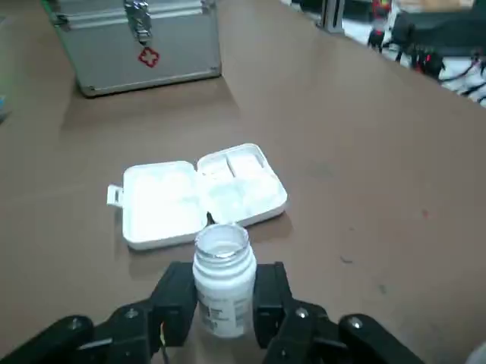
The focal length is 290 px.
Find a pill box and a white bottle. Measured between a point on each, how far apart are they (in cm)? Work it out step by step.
Pill box: pixel (199, 191), depth ≈ 30.4 cm
White bottle: pixel (222, 267), depth ≈ 12.4 cm
Difference across the image ≈ 4.7 cm
Depth difference = 30.4 − 12.4 = 18.0 cm
Total distance = √(difference across the image² + depth difference²) = √(4.7² + 18.0²) = 18.6 cm
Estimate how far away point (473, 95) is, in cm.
46.5
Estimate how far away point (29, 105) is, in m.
0.498
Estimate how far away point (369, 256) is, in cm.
25.6
